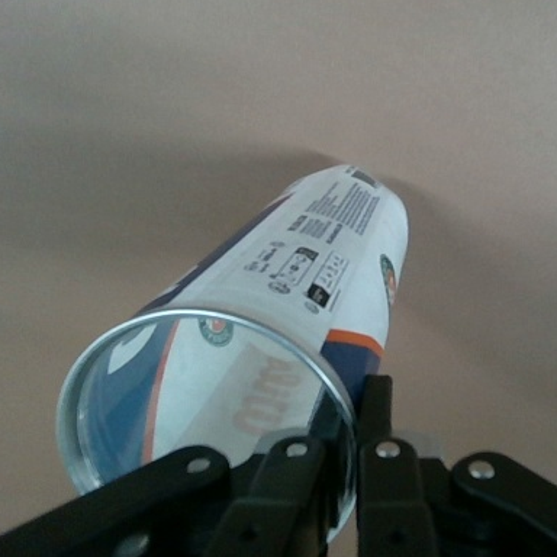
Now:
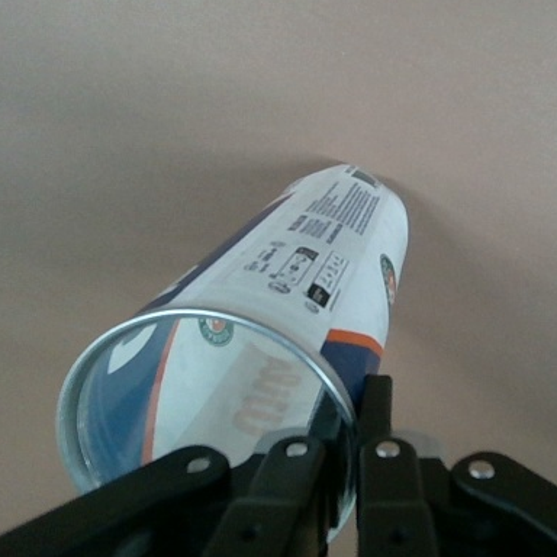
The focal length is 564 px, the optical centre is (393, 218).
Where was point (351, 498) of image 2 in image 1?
on the gripper
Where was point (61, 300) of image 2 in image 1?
[62, 301]
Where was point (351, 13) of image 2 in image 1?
[340, 24]
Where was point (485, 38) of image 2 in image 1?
[466, 47]
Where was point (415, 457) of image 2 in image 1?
on the gripper
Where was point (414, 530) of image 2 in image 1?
on the gripper
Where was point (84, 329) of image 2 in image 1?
[86, 328]
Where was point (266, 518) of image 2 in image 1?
on the gripper
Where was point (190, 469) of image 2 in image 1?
on the gripper
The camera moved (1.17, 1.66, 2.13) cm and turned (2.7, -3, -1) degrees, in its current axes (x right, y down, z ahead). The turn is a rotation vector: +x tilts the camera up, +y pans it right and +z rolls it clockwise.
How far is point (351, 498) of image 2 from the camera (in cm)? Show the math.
Same point in image 1: it moves with the camera, so can't triangulate
Depth: about 13.6 cm
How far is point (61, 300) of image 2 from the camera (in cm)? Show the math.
Same point in image 1: (62, 301)
Lens distortion: small
Without the rotation = (62, 301) rotated by (-2.7, 3, 1) degrees = (97, 320)
Shift in x = 97 - 61 = 36 px
Pixels from centre = 97 - 393 = -296 px
Depth = (focal length * move right - pixels from centre * move ahead) / shift = (564 * 1.17 - (-296) * 2.13) / 36 = (659.88 - (-630.48)) / 36 = 1290.36 / 36 = 35.8 cm
